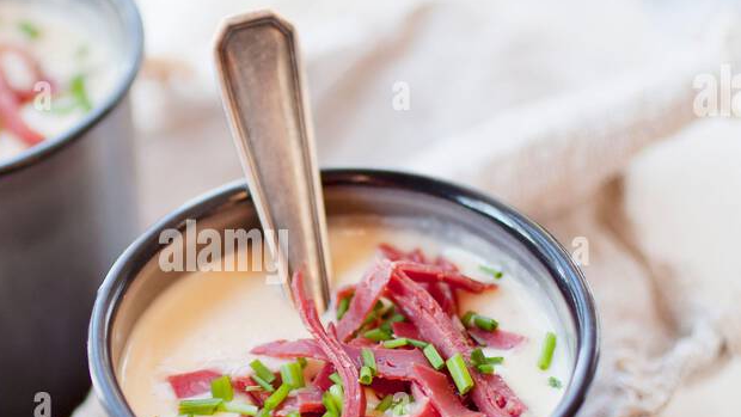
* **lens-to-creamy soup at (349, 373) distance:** 475 mm
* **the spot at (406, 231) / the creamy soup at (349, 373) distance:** 47 mm
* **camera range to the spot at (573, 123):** 568 mm
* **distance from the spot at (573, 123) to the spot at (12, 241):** 125 mm
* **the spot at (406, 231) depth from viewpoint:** 513 mm
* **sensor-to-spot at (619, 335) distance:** 546 mm
